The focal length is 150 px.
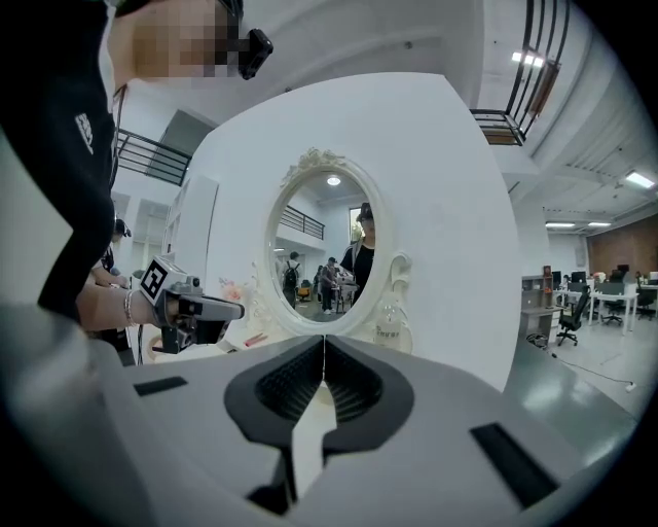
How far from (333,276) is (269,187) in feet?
1.824

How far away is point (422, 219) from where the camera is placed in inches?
14.95

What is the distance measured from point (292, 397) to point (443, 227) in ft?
1.525

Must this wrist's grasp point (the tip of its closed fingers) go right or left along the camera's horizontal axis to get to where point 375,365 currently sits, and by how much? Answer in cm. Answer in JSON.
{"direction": "right", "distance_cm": 2.9}

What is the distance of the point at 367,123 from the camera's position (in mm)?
471

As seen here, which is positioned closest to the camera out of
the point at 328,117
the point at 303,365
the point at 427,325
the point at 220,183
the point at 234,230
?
the point at 303,365

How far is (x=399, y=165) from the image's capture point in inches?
16.25

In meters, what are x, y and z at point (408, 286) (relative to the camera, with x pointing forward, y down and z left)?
(0.385, 0.071, -0.217)

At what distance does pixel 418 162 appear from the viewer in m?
0.389

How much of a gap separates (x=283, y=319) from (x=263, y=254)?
0.913 feet

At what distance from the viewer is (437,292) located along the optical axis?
1.154 ft

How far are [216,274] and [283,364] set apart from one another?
1147 millimetres

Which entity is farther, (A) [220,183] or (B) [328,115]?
(A) [220,183]

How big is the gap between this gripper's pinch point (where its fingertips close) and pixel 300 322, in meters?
0.466

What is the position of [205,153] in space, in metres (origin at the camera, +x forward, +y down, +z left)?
(1.769, -1.670, 1.928)

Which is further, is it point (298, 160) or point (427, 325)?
point (298, 160)

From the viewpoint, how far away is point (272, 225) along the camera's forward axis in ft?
2.134

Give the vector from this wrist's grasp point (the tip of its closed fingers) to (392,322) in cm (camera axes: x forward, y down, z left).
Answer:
(20.1, 8.2, -14.6)

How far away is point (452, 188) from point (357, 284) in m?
0.401

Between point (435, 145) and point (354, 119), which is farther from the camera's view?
point (354, 119)

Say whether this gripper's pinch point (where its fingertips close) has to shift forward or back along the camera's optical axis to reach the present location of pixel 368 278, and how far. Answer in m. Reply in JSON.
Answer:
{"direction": "forward", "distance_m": 0.307}

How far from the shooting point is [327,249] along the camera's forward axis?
547mm

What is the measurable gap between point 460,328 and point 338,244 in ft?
1.450

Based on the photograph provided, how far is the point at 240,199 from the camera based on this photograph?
86.3cm

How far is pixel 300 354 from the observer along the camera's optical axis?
0.256 feet

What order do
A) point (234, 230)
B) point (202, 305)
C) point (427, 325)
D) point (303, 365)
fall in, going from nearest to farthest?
point (303, 365), point (202, 305), point (427, 325), point (234, 230)

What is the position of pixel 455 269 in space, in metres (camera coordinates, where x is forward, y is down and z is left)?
(0.334, 0.024, -0.332)
